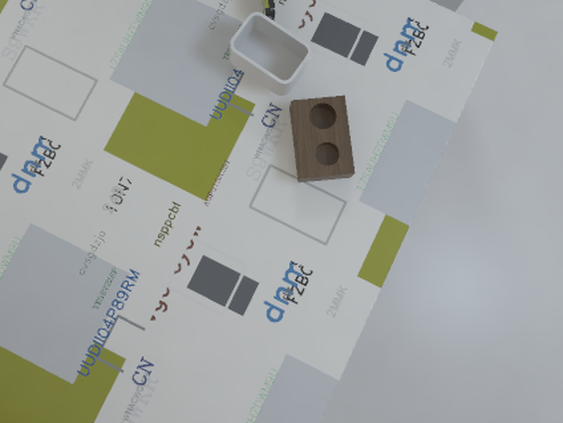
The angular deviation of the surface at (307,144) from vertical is 90 degrees.
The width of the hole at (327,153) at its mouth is 3.0 centimetres.
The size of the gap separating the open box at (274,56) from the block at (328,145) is 1.7 centimetres.
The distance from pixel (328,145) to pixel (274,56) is 14.1 centimetres.
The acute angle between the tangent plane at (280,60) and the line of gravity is 90 degrees.
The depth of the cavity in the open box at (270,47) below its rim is 4.8 centimetres.
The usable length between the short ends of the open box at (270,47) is 8.5 centimetres.
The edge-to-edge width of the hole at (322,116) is 3.4 centimetres.
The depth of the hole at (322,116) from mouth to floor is 2.1 centimetres.
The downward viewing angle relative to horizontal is 82 degrees.
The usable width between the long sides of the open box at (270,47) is 5.4 centimetres.
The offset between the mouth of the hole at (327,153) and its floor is 1.6 centimetres.
